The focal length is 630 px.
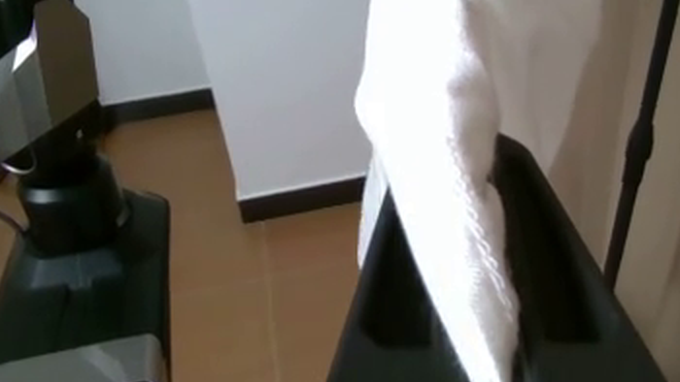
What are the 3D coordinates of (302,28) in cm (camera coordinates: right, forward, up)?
(-10.0, 176.1, 45.6)

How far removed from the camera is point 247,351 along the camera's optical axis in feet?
5.406

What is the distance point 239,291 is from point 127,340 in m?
1.347

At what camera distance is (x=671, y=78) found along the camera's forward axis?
3.239ft

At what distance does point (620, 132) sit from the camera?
1200 mm

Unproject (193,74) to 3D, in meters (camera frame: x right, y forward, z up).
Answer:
(-0.543, 2.426, 0.440)

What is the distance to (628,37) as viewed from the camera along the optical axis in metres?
1.093

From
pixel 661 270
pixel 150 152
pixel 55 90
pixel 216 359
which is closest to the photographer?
pixel 55 90

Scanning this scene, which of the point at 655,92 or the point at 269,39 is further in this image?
the point at 269,39

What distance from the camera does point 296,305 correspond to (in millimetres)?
1762

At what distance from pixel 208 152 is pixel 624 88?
65.31 inches

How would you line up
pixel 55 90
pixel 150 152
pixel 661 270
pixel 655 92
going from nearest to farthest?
1. pixel 55 90
2. pixel 655 92
3. pixel 661 270
4. pixel 150 152

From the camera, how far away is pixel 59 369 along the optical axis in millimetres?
479

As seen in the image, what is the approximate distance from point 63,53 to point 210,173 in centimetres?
188.6

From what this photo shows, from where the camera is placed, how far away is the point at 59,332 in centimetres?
50.7

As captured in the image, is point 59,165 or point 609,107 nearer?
point 59,165

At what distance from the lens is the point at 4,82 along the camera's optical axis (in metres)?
0.452

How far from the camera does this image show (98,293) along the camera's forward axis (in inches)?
20.97

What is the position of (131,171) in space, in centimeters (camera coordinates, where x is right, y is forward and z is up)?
(-74.5, 236.2, 7.1)

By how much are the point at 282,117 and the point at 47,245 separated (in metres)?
1.391

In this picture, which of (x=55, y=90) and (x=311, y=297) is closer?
(x=55, y=90)

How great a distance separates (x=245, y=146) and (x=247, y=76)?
0.229 metres

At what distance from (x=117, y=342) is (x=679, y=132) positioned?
0.927m
